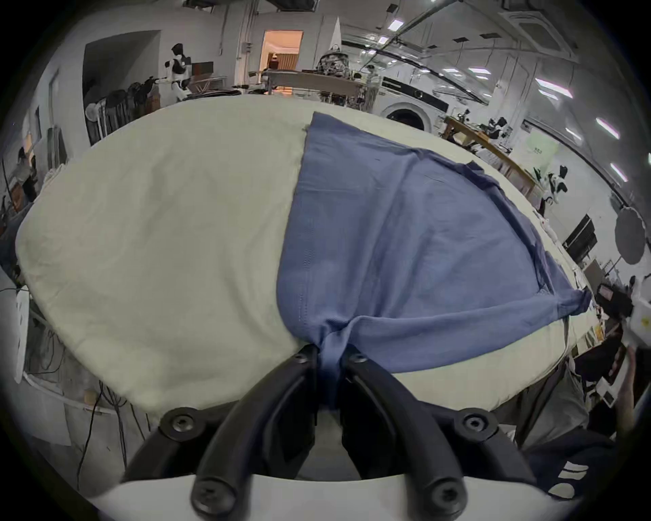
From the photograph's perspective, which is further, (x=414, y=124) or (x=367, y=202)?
(x=414, y=124)

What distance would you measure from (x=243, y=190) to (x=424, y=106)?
5.432 ft

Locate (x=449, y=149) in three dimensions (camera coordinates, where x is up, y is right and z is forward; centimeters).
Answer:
(50.2, 55.4, 65.7)

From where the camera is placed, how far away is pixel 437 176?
318mm

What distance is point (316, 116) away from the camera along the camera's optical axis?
0.303 meters

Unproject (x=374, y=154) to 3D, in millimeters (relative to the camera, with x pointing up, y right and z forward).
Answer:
(182, 83, 293)

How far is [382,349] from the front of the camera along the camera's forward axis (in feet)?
0.464

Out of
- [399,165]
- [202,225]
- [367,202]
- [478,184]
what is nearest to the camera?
[202,225]

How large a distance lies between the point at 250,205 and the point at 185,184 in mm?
96

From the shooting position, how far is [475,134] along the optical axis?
44.10 inches

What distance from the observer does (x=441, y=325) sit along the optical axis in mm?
154

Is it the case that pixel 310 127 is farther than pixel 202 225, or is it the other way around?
pixel 310 127

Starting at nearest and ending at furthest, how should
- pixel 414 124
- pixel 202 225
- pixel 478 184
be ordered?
pixel 202 225 < pixel 478 184 < pixel 414 124

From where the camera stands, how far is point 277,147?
0.254 m

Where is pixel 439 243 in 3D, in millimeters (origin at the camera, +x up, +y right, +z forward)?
(22, 136, 206)

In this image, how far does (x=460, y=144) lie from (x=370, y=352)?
7234 millimetres

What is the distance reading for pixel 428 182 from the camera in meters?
0.285

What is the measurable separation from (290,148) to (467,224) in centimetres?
29.6

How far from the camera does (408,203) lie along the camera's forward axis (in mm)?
229

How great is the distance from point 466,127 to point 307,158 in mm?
1847

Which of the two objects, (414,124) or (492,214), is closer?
(492,214)

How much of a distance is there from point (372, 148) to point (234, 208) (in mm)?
273

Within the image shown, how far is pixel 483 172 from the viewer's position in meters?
0.402
